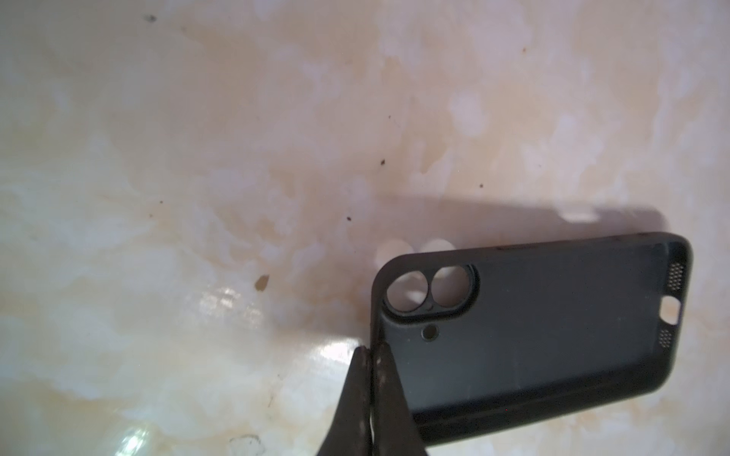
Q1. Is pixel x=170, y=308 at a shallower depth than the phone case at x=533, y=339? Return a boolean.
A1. true

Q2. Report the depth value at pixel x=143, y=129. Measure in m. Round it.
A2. It's about 0.08 m away.

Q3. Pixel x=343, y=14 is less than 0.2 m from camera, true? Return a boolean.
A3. true

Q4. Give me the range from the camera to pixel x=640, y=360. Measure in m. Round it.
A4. Roughly 0.13 m from the viewpoint.

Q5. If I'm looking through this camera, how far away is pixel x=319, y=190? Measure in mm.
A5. Approximately 94 mm.

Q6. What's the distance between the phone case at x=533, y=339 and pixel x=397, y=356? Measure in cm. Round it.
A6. Approximately 6 cm.

